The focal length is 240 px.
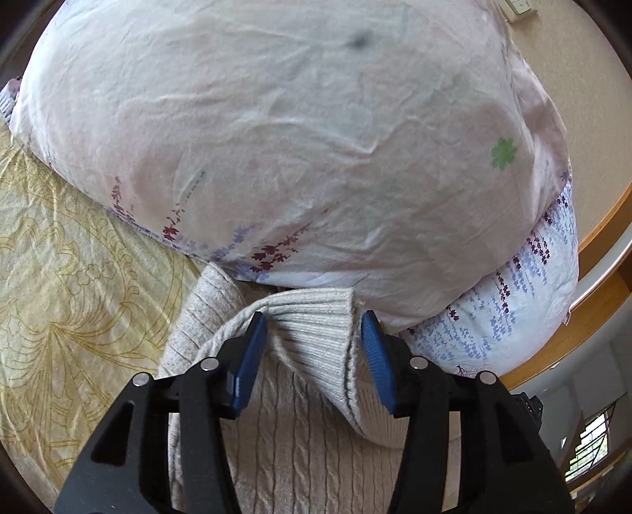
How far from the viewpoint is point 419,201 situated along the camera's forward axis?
112mm

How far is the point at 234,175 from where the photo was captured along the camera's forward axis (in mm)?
98

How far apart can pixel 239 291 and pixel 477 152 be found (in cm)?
16.1

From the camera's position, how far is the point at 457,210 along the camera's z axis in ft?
0.399

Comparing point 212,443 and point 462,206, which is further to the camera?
point 462,206

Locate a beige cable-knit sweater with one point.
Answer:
(300,446)

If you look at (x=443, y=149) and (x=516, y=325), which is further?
(x=516, y=325)

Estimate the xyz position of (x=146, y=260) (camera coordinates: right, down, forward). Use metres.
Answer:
(-0.114, 0.002, 0.136)

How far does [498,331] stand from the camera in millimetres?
286

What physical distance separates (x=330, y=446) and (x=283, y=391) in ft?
0.176

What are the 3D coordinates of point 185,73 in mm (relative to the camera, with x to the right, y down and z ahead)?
(-50, -72, 64)

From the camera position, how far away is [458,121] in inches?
3.28

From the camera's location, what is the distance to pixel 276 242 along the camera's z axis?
134 millimetres

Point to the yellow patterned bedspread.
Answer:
[71,297]

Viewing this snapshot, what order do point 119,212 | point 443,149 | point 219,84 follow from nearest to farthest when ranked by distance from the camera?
1. point 219,84
2. point 443,149
3. point 119,212

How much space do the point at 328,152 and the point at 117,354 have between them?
0.150 m

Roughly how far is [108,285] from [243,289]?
0.100 meters

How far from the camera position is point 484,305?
0.274m

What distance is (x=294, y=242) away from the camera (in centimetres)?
13.4
